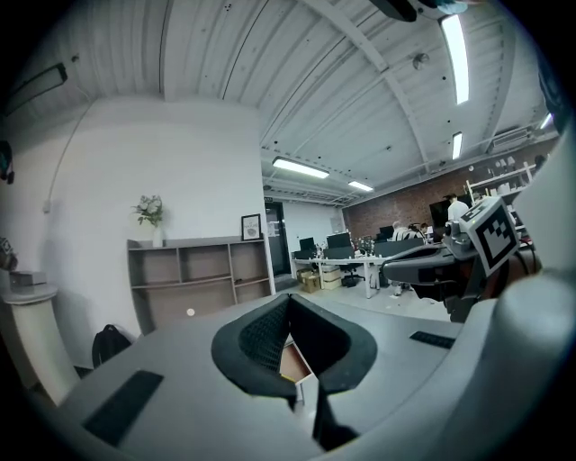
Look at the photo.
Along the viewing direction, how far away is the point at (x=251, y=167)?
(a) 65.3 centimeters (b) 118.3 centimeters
b
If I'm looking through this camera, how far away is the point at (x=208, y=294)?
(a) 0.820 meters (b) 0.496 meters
a
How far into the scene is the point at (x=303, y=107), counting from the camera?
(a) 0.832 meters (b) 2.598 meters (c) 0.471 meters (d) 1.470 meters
d
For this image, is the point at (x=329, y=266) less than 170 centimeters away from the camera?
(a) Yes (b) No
b
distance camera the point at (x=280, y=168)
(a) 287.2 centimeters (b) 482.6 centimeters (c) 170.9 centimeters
a
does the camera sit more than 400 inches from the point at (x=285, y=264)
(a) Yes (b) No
b
